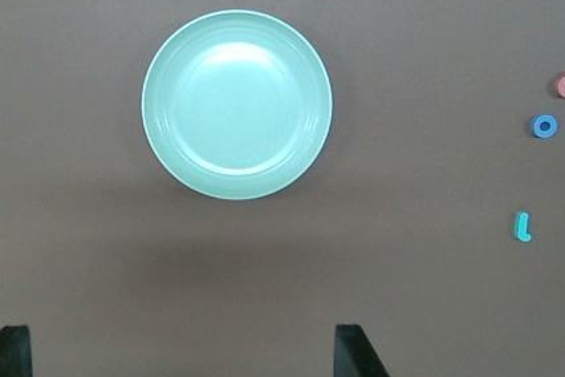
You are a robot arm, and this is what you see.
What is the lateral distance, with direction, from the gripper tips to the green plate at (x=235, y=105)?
Right by 3.0 centimetres

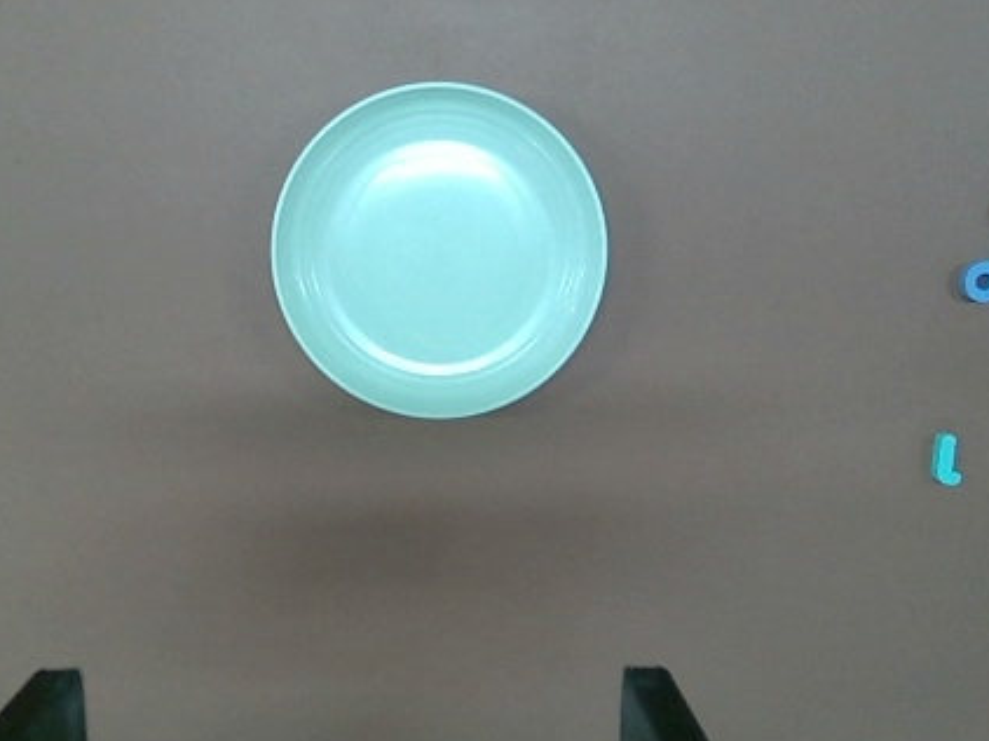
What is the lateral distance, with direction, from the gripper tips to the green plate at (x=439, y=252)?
Right by 2.6 centimetres

